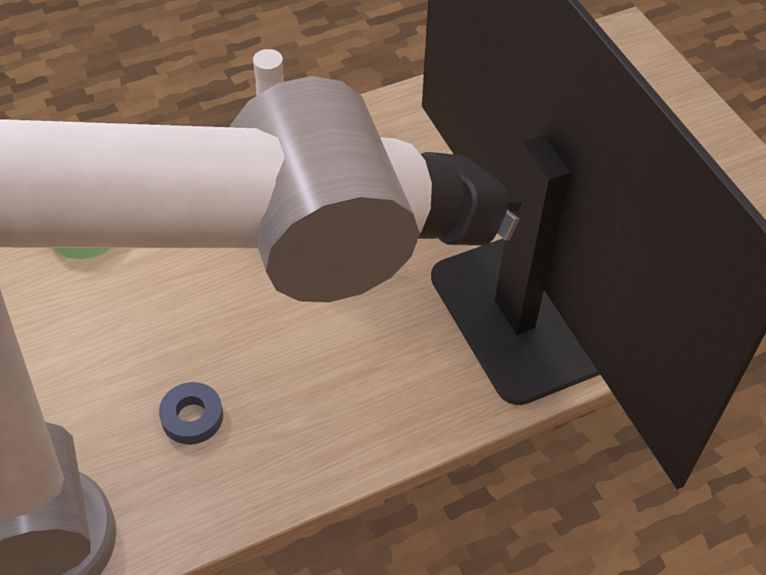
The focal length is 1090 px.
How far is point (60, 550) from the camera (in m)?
1.018
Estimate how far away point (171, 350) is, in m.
1.262
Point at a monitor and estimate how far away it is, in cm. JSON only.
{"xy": [593, 224], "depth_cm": 105.5}
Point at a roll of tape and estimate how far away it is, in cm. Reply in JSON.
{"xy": [197, 426], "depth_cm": 118.2}
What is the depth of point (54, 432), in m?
1.054
